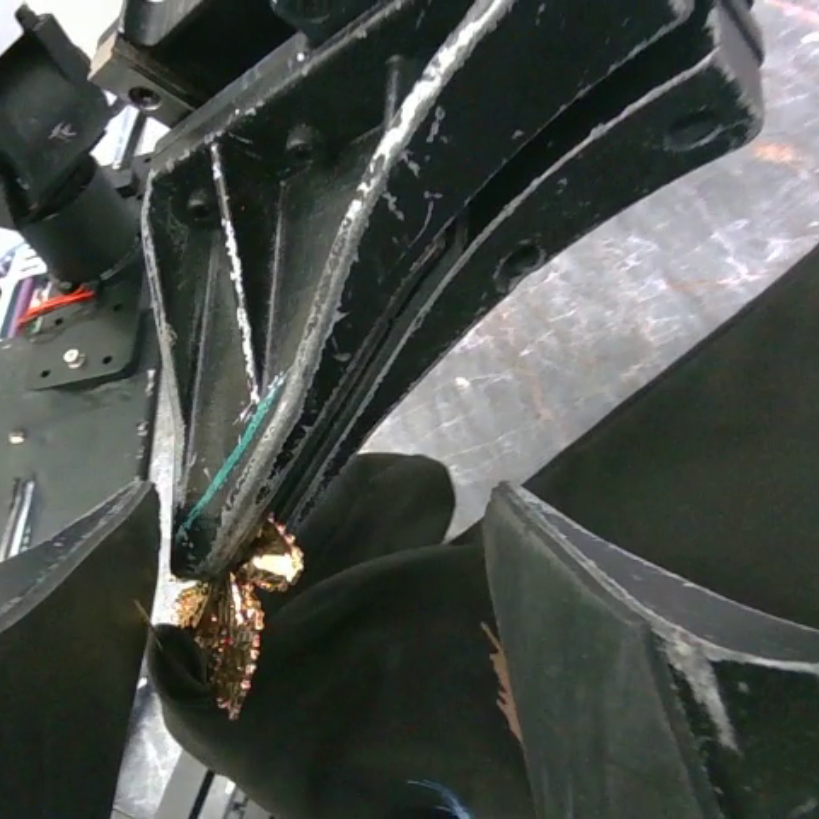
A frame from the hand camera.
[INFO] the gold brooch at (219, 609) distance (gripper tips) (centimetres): 3
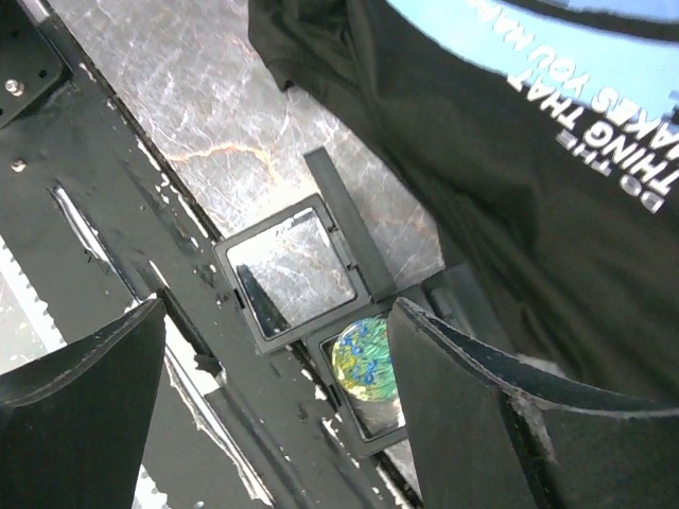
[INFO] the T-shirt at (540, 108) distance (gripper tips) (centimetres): 20
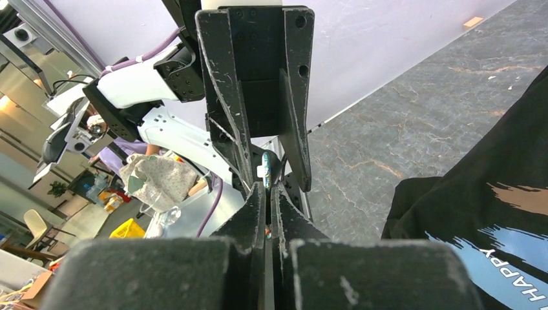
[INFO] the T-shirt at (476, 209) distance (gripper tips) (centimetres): 28
